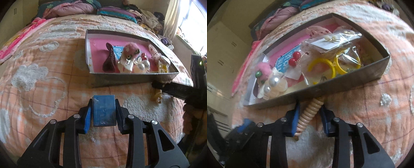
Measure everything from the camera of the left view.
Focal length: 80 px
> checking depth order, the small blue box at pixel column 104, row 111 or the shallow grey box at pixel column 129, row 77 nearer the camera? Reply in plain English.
From the camera's viewpoint, the closer of the small blue box at pixel column 104, row 111 and the shallow grey box at pixel column 129, row 77 is the small blue box.
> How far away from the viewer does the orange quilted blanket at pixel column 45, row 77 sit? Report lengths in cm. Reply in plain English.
The depth of the orange quilted blanket at pixel column 45, row 77 is 14.0 cm.
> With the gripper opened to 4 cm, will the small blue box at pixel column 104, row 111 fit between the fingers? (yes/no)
yes
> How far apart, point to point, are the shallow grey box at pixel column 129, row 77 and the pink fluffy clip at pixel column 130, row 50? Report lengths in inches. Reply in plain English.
The actual distance between the shallow grey box at pixel column 129, row 77 and the pink fluffy clip at pixel column 130, row 50 is close to 2.5 in.
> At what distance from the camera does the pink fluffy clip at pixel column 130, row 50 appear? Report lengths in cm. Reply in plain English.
Seen from the camera, the pink fluffy clip at pixel column 130, row 50 lies at a depth of 15.7 cm.
